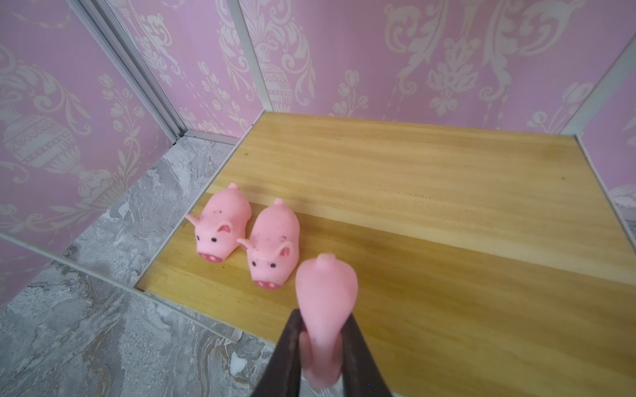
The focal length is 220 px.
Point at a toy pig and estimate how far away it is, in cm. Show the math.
Position in the image: (226, 214)
Endpoints: (206, 204), (237, 246)
Size in pixels = √((237 - 206)² + (246 - 204)²) = 52 px
True size ≈ 3.5 cm
Distance from the camera = focal length · true size / size in pixels = 220 · 3.5 / 52 = 14.8 cm
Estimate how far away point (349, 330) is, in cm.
8.2
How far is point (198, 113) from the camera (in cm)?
53.7
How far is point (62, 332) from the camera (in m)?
0.301
